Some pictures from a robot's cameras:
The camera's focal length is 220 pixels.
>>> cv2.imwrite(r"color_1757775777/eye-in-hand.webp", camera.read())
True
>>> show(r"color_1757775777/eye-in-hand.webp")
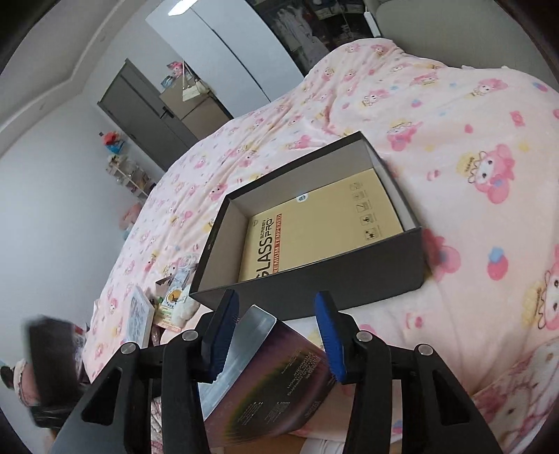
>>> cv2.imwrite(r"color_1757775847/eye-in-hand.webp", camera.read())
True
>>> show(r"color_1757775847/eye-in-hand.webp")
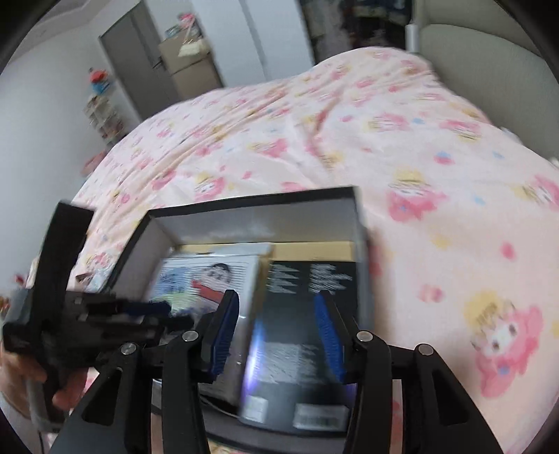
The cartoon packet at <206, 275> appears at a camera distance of 262 millimetres.
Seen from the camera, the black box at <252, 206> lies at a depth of 245 millimetres.
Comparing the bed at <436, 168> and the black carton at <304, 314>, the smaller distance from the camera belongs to the black carton.
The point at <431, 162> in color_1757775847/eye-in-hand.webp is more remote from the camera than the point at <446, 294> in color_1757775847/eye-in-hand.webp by 94 millimetres.
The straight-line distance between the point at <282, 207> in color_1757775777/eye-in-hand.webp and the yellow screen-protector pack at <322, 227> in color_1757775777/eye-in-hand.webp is 111 millimetres.
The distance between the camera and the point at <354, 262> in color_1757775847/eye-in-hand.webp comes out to 224 millimetres.
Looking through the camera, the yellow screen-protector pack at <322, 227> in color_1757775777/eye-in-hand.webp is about 317 millimetres away.
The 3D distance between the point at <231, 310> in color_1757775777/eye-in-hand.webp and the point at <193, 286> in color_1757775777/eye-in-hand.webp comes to 200 millimetres.
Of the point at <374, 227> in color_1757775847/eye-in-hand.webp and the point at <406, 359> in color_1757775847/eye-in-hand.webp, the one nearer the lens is the point at <406, 359> in color_1757775847/eye-in-hand.webp.
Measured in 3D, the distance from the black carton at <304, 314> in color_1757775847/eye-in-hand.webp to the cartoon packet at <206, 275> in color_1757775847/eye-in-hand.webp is 133 millimetres.
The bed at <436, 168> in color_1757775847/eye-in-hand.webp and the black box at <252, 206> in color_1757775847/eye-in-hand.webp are 274 millimetres apart.
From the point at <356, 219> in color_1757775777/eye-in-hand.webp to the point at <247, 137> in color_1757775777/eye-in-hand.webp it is 699 millimetres.
